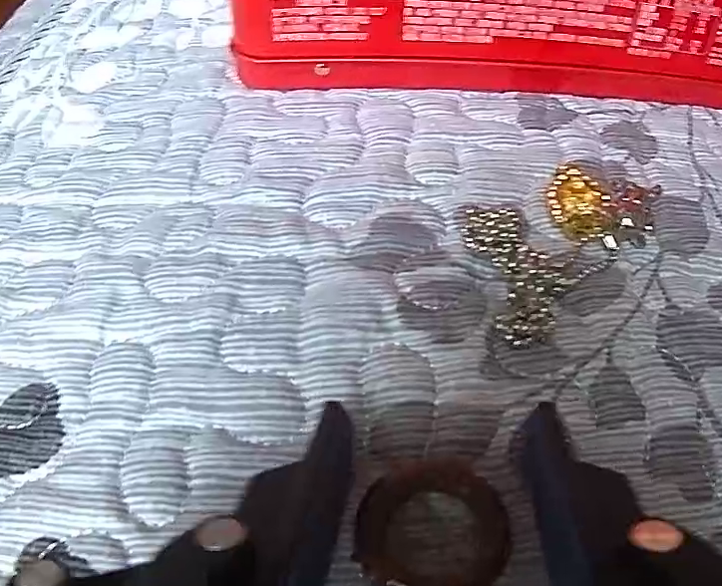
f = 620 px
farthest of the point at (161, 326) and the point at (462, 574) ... The point at (161, 326).
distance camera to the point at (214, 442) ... 5 inches.
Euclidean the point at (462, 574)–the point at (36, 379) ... 4 inches.
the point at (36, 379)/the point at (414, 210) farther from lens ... The point at (414, 210).
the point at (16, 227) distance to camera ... 7 inches.
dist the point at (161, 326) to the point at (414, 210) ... 3 inches.
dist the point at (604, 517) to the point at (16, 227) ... 7 inches.
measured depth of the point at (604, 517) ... 3 inches.
